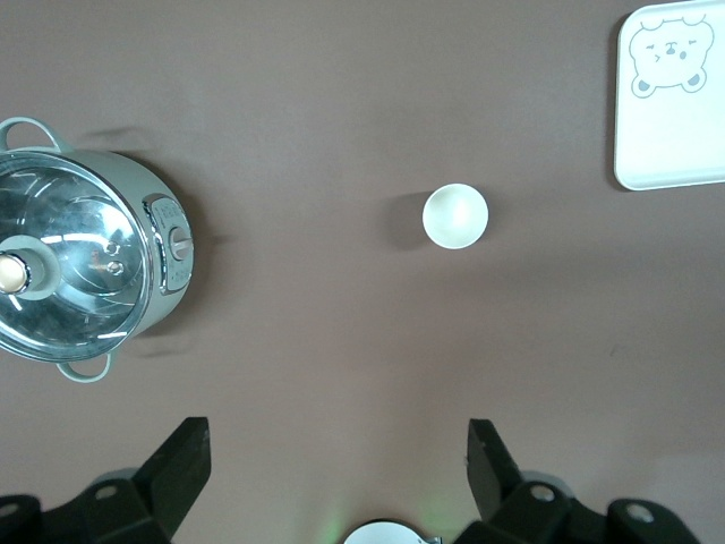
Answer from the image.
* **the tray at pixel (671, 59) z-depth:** 55.0 cm
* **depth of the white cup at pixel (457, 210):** 59.3 cm
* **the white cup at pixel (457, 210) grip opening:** 8.4 cm
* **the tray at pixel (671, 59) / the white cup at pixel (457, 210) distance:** 32.4 cm
